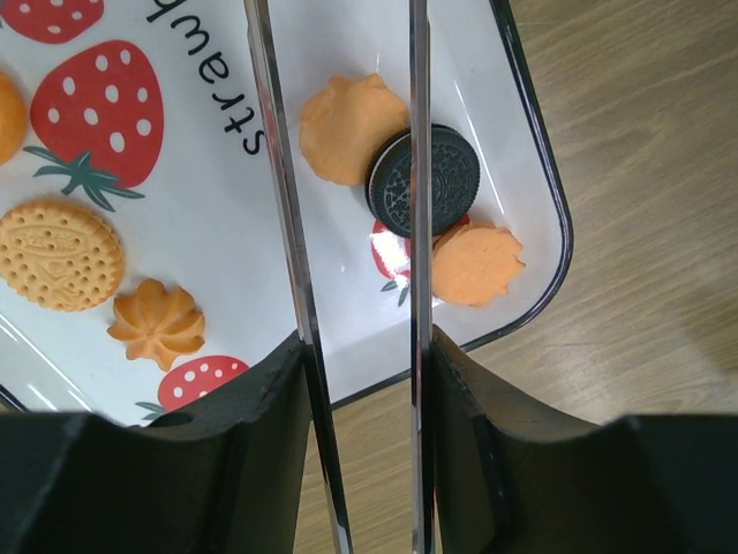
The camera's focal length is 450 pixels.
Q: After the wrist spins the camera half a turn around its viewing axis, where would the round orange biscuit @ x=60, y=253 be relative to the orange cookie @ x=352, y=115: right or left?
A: right
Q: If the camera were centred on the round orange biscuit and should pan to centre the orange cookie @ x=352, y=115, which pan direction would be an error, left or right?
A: left
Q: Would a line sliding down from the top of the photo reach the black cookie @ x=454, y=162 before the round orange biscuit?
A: yes
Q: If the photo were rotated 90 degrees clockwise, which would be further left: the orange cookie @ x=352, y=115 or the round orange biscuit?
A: the round orange biscuit
